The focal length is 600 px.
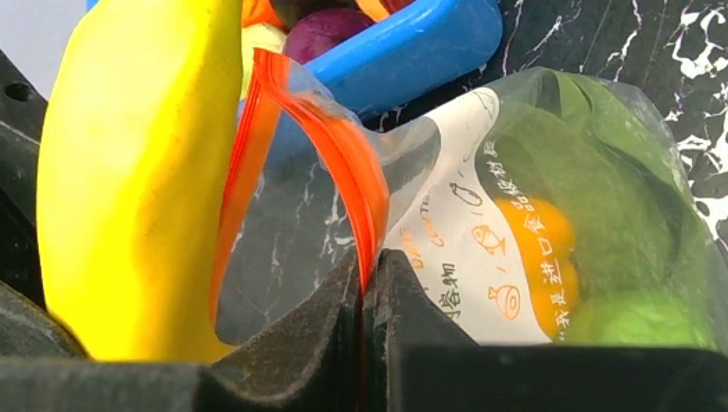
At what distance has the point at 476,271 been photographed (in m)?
0.175

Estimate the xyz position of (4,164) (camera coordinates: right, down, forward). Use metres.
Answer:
(-0.104, -0.012, 0.179)

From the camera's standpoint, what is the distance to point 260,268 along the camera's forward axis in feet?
1.654

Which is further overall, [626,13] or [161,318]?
[626,13]

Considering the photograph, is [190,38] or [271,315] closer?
[190,38]

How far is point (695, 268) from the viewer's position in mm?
303

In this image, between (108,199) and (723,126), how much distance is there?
319mm

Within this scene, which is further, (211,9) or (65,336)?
(65,336)

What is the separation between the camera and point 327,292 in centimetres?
11.8

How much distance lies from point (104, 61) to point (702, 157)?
0.315 metres

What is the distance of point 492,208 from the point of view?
18.9 centimetres

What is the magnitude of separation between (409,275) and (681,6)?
0.994 feet

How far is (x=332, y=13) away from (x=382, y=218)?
0.300 meters

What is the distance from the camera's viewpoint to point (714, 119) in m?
0.317

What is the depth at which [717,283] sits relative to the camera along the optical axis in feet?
0.994

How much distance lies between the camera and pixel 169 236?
116 mm

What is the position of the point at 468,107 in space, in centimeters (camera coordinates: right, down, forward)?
(3.3, -3.1, 18.9)
